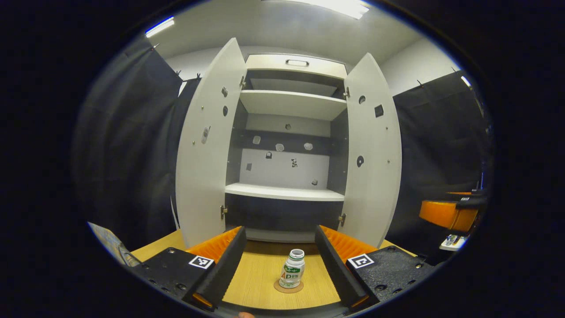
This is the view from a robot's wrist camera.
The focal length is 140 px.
Between the surface at x=182, y=106 and the surface at x=283, y=112, the more distant from the lens is the surface at x=182, y=106.
Between the surface at x=308, y=193 and the surface at x=242, y=243, the one lying at greater depth is the surface at x=308, y=193.
The surface at x=234, y=188 has a depth from the camera of 20 inches.
By my estimate, the surface at x=304, y=86 is 26 inches from the camera.
The camera depth at the surface at x=178, y=186 is 8 inches.
